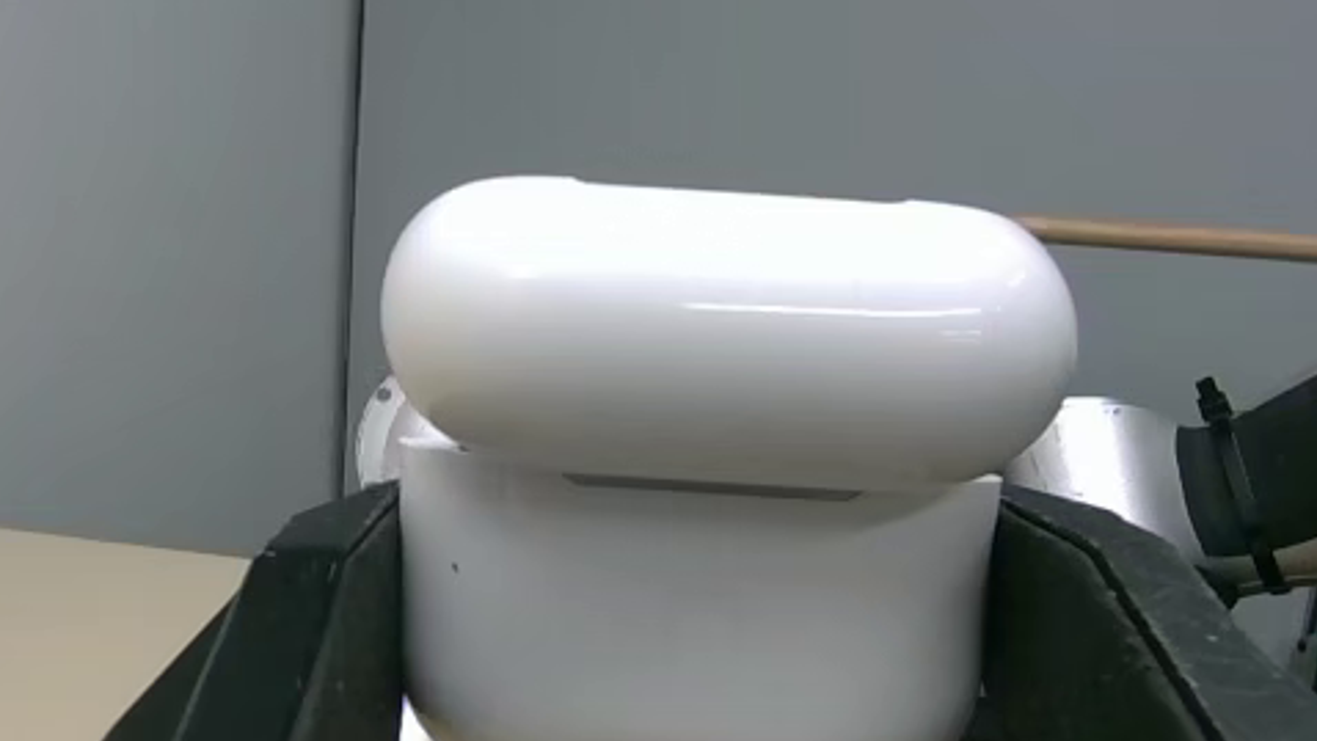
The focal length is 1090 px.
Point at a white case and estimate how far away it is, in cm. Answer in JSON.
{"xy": [723, 508], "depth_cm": 8.6}
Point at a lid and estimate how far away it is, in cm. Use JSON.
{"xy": [728, 326], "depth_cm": 7.4}
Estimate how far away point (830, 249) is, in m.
0.076
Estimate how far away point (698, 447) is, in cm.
7.8
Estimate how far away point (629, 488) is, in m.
0.086
